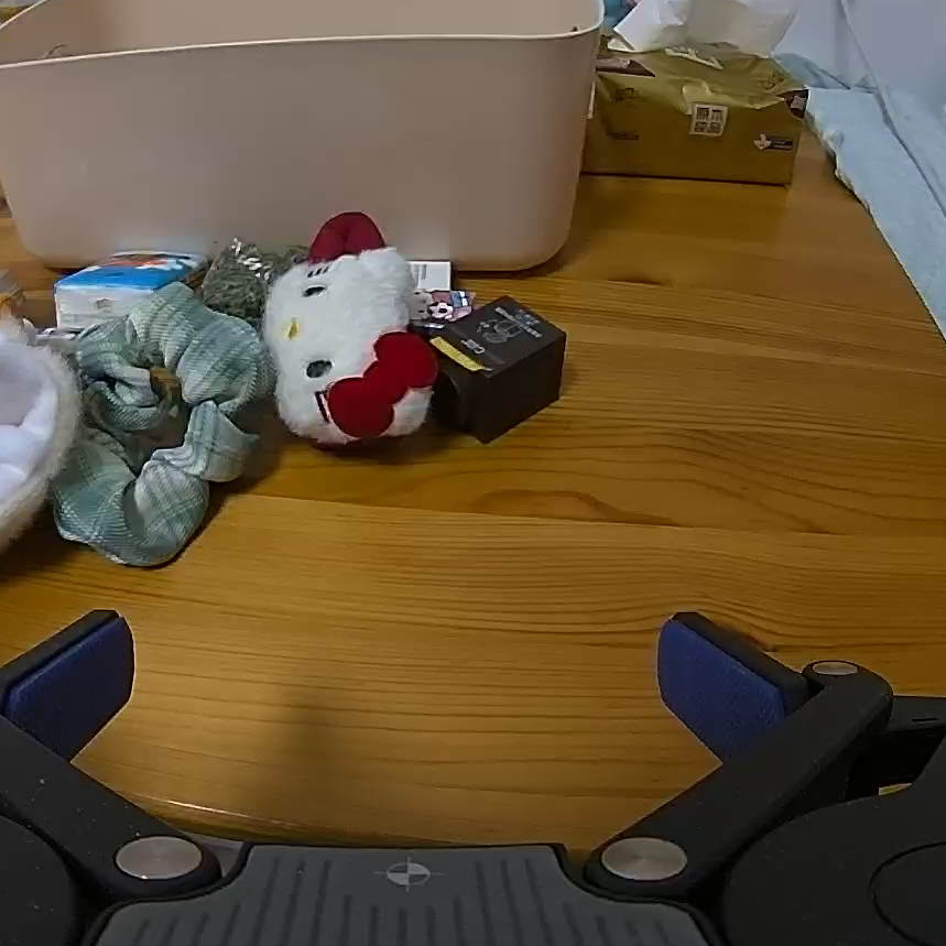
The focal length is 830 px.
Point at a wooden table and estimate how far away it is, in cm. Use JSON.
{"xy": [634, 535], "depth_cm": 26.0}
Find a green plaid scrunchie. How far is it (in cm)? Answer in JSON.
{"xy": [172, 413], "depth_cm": 27.2}
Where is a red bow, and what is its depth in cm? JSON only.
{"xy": [369, 400], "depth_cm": 25.5}
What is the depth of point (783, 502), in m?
0.27
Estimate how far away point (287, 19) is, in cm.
45.7
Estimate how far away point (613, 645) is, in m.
0.23
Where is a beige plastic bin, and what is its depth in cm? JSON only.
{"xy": [294, 118], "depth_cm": 30.2}
